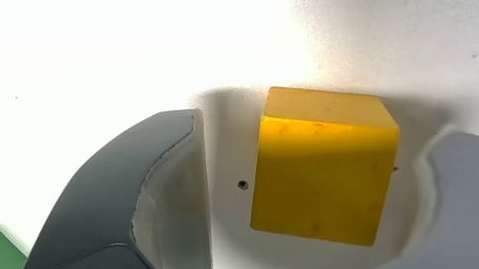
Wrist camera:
object width the plain yellow cube seen at <325, 165> (mm): 42
